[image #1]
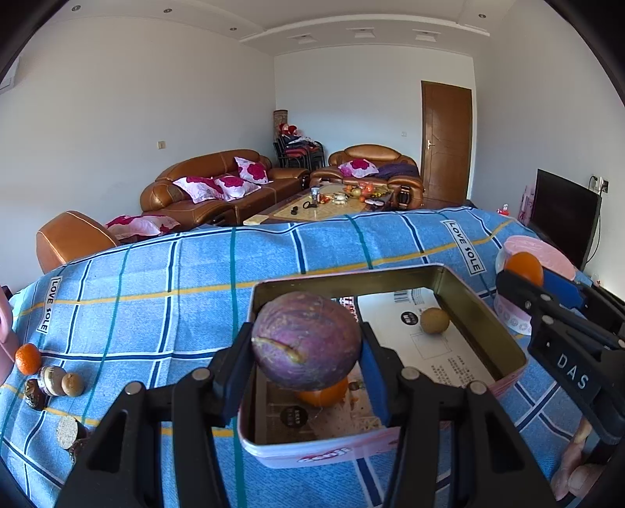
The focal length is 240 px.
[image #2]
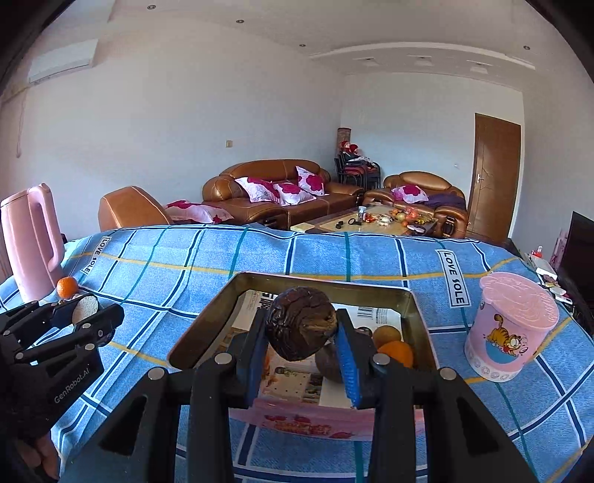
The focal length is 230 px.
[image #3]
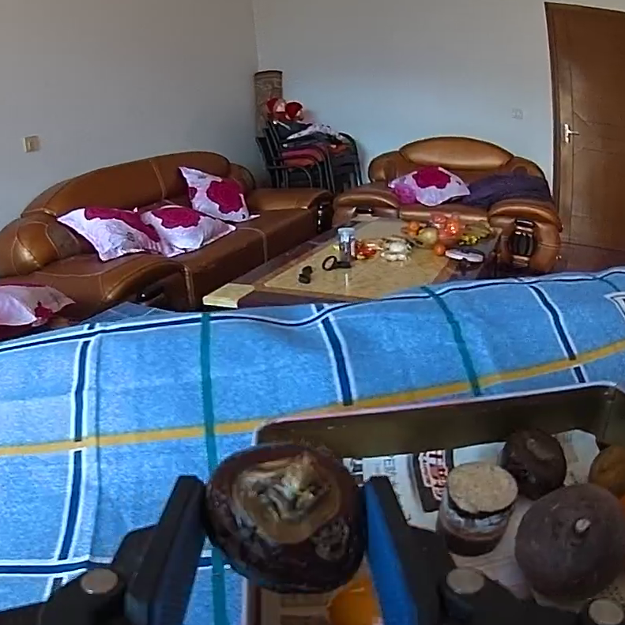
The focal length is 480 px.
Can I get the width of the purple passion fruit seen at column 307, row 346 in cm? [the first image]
4.6
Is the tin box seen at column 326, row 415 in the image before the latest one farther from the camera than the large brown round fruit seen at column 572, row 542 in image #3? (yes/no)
No
